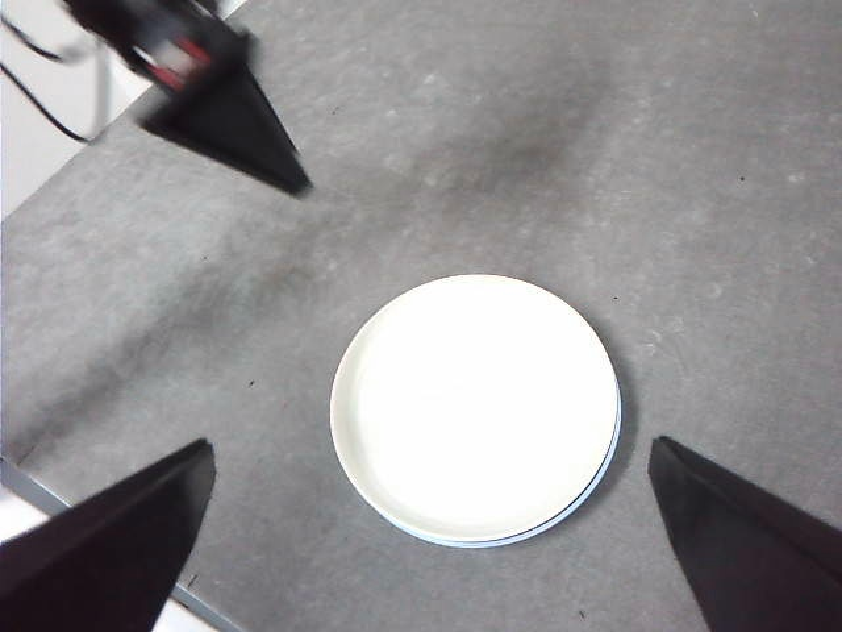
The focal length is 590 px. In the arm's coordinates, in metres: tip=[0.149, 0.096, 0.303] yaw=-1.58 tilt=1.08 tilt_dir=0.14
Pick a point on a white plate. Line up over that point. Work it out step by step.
White plate: pixel (475, 400)
Spot straight below the gripper: below the picture
Offset right in the picture ≈ -0.041 m
Offset up in the picture ≈ 0.179 m
Picture right, in the arm's axes = (cos(yaw), sin(yaw)) = (cos(-1.58), sin(-1.58)) = (-0.009, -1.000)
Picture up, in the arm's axes = (-sin(yaw), cos(yaw)) = (1.000, -0.009)
Move = offset right × picture right + offset up × picture up = -0.041 × (-0.009, -1.000) + 0.179 × (1.000, -0.009) = (0.179, 0.039) m
New position = tip + move = (0.149, 0.096) + (0.179, 0.039) = (0.328, 0.135) m
Distance to move = √(0.179² + 0.039²) = 0.183 m
Already lined up (within 0.02 m)? 0.183 ≥ 0.02, so no
